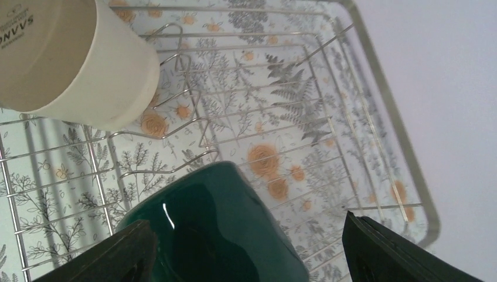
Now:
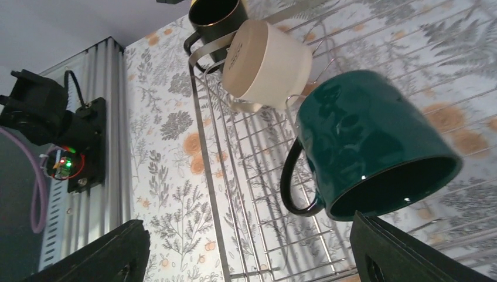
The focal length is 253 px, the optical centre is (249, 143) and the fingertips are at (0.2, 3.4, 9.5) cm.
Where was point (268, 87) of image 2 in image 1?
[83, 106]
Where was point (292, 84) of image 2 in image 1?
[126, 109]
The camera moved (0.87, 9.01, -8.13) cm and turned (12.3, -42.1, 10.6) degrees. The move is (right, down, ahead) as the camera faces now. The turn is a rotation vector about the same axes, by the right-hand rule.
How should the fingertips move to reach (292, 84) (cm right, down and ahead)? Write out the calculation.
In image 1: (126, 109)
Lens distortion: small
Corrected for the turn = (126, 109) rotated by (-12.3, 42.1, -10.6) degrees = (323, 171)
Parallax in y = 171 - 84 = 87 px
Pixels from centre = 171 - 143 = 28 px
Depth = (focal length · move down - pixels from centre · move ahead) / parallax = (253 · 9.01 - 28 · (-8.13)) / 87 = (2279.53 - (-227.64)) / 87 = 2507.17 / 87 = 28.8 cm
Right of the camera = (x - centre x) · depth / focal length = (292 - 249) · 28.8 / 253 = 4.9 cm
Down from the camera = (y - centre y) · depth / focal length = (84 - 143) · 28.8 / 253 = -6.7 cm
Offset = (right, down, depth) - fingertips = (4.9, -6.7, 28.8) - (0.2, 3.4, 9.5) = (4.7, -10.1, 19.3) cm
Would the fingertips close on that exact spot? no
